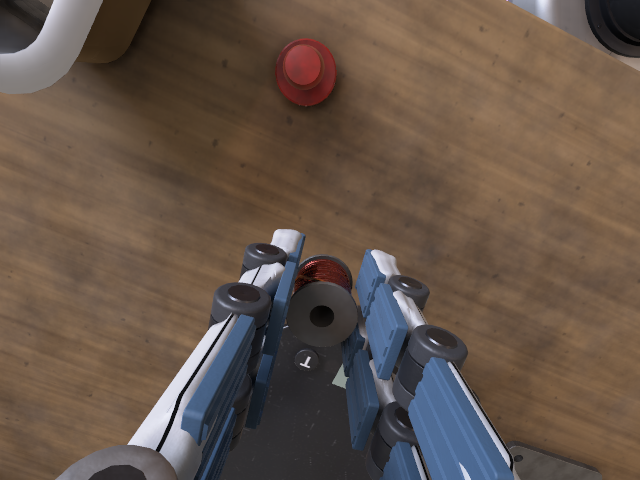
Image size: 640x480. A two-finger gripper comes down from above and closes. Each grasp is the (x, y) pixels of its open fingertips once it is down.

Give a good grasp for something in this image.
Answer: [[263, 95], [350, 52]]

